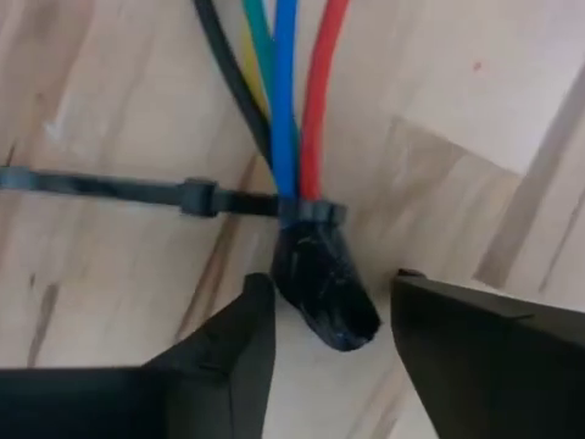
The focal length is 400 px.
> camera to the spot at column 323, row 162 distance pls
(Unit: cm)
That's 10.2 cm.
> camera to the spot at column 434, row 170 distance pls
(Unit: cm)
That's 10.4 cm.
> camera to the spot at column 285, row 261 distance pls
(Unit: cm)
That's 10.1 cm.
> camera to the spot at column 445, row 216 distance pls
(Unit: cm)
That's 10.7 cm.
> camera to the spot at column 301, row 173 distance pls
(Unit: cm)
That's 10.1 cm.
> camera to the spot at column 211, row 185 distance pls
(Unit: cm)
That's 10.1 cm.
